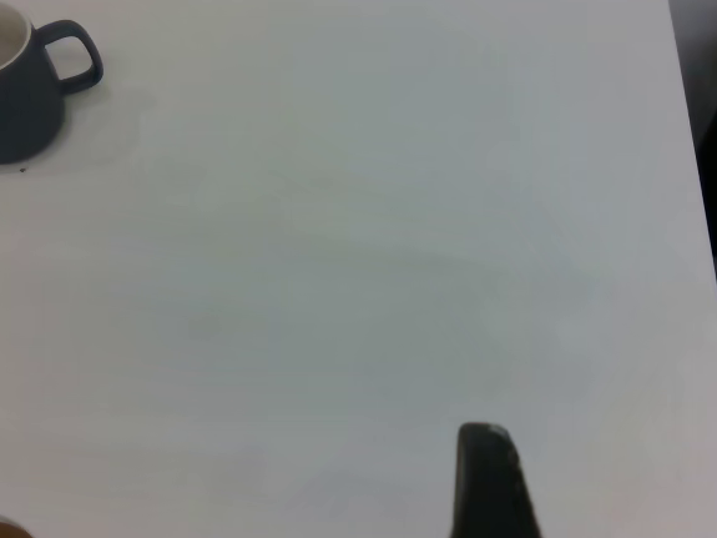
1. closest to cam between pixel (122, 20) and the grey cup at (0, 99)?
grey cup at (0, 99)
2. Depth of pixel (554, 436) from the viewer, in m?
0.492
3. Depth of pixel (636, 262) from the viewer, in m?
0.565
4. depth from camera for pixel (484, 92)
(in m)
0.633
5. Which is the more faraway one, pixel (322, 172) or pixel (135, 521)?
pixel (322, 172)
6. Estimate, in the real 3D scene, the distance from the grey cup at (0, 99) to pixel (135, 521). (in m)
0.282
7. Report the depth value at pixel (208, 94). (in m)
0.603
